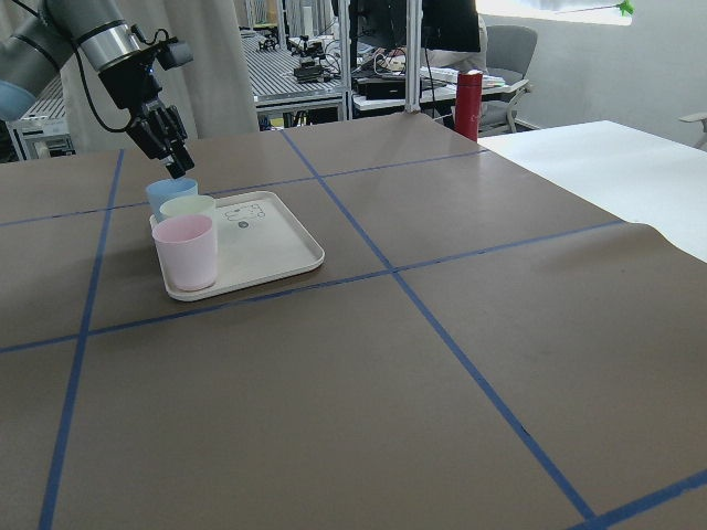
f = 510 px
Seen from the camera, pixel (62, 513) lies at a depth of 40.4 centimetres.
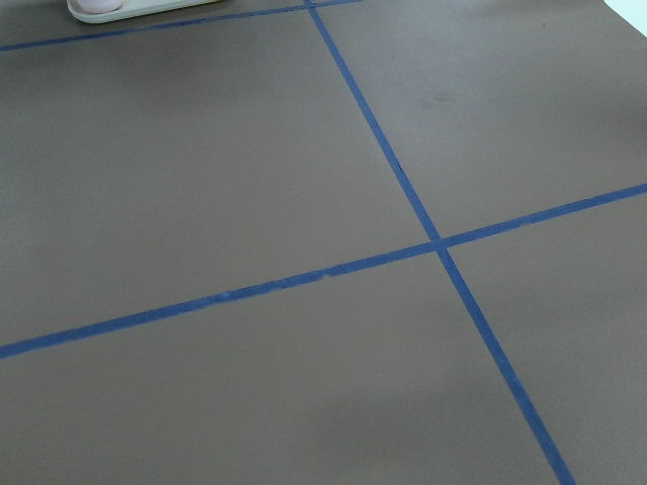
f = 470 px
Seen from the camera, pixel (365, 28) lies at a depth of 59.2 centimetres.
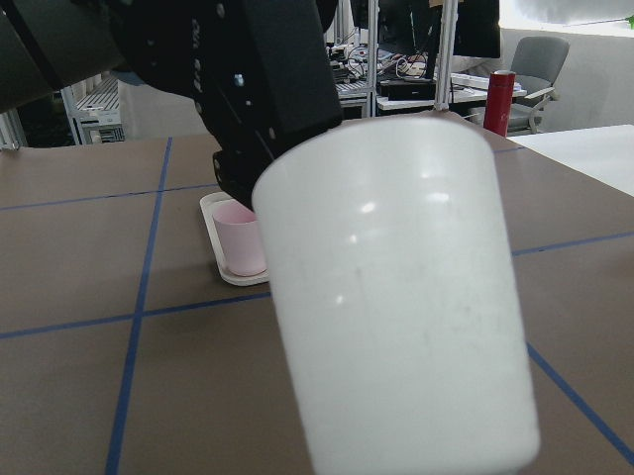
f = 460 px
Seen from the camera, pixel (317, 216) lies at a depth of 12.0 centimetres.
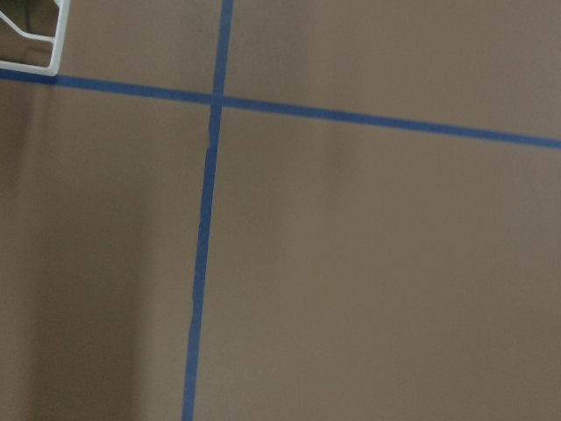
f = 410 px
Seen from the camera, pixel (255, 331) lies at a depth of 36.2 centimetres.
